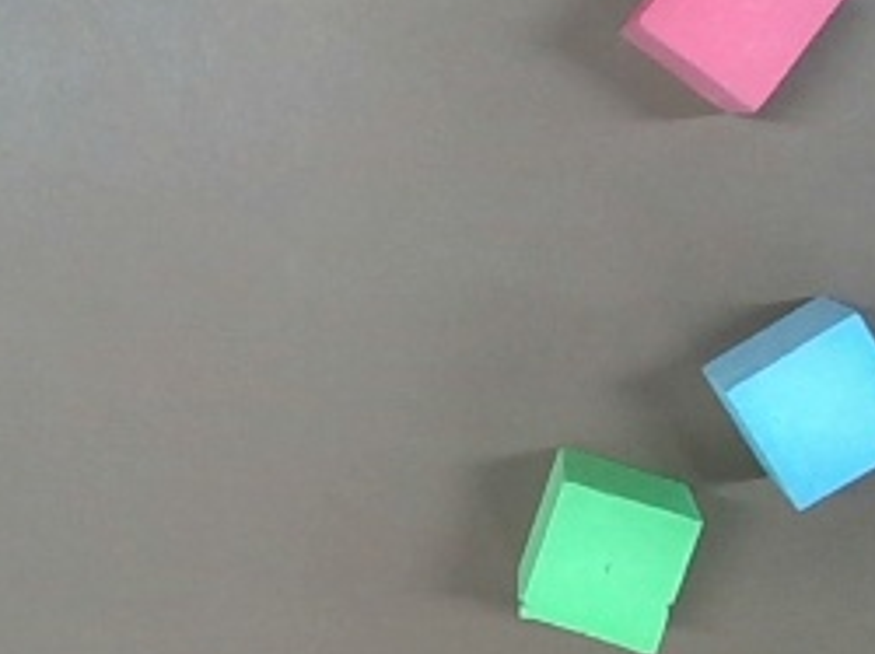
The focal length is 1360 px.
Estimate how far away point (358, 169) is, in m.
0.61
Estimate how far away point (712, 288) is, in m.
0.60
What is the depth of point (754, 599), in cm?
62.0
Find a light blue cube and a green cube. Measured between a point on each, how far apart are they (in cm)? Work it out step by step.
Light blue cube: at (817, 396), depth: about 54.6 cm
Green cube: at (614, 536), depth: about 55.8 cm
Gap in the image plane: about 9.9 cm
Depth gap = 55.8 - 54.6 = 1.2 cm
Straight-line distance = sqrt(gap in the image plane^2 + depth gap^2) = sqrt(9.9^2 + 1.2^2) = 10.0 cm
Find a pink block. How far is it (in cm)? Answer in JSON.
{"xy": [736, 5], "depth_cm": 52.8}
